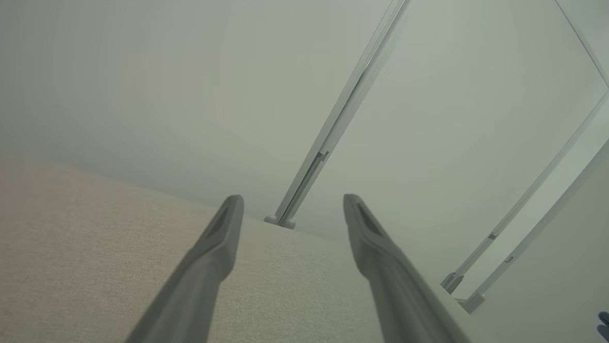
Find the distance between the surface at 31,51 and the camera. Looks like 18.6 inches.
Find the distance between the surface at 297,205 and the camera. Looks like 33.3 inches.
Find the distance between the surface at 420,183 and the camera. Looks like 37.5 inches.
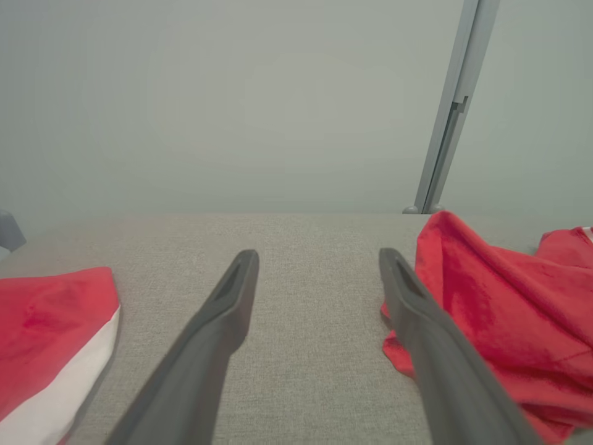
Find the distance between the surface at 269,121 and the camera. Looks like 25.2 inches.
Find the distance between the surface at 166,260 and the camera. Looks like 13.4 inches.
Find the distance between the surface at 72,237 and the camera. Looks like 15.7 inches.
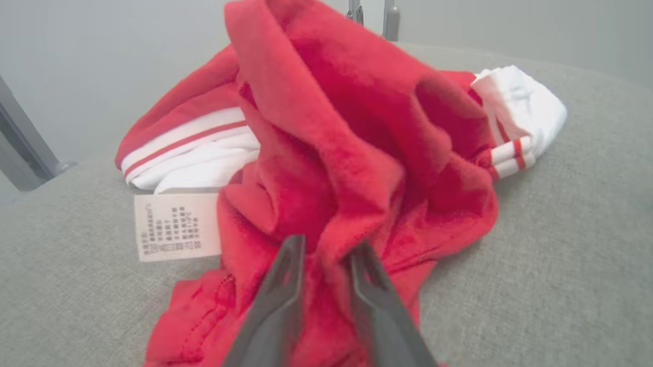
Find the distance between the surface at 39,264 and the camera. Looks like 7.2 inches.
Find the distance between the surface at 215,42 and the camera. Looks like 28.6 inches.
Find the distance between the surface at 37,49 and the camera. Looks like 18.4 inches.
